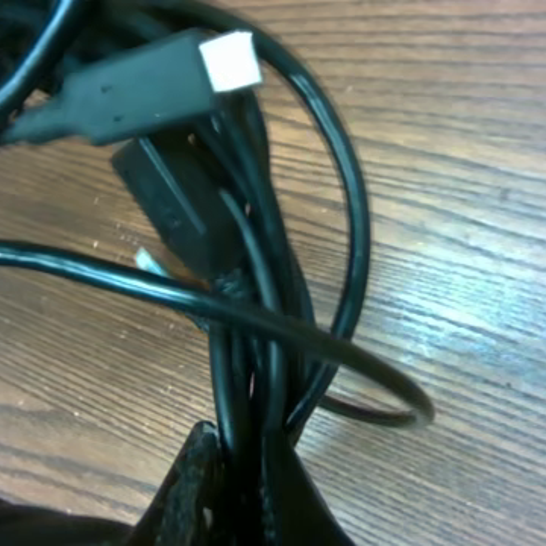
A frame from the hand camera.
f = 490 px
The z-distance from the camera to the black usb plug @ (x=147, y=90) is 85 millimeters.
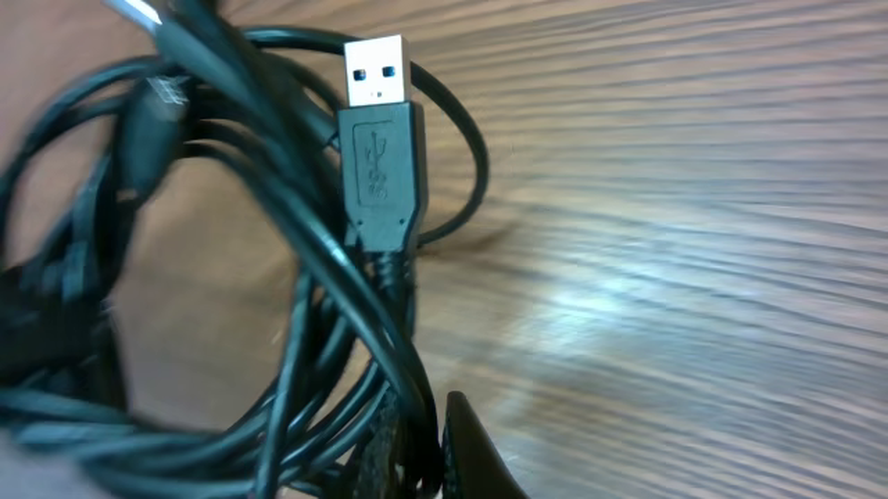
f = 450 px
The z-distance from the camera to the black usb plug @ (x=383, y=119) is 95 millimeters.
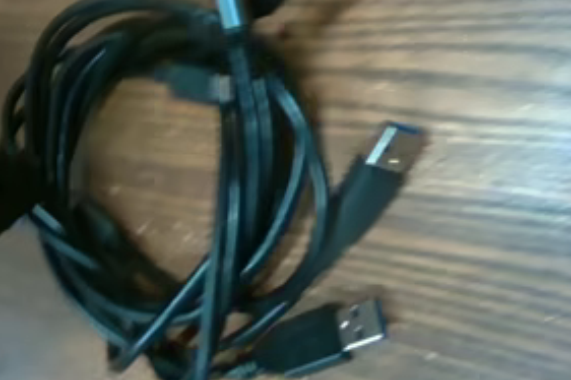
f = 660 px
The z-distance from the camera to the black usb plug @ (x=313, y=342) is 195 millimeters.
